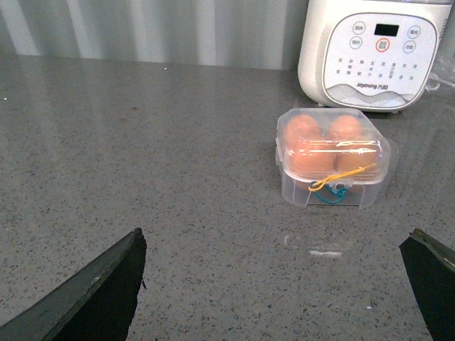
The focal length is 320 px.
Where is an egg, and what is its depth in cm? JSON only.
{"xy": [346, 127], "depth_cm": 32.6}
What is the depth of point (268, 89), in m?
0.612
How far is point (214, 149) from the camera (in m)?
0.395
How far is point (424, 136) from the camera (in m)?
0.463
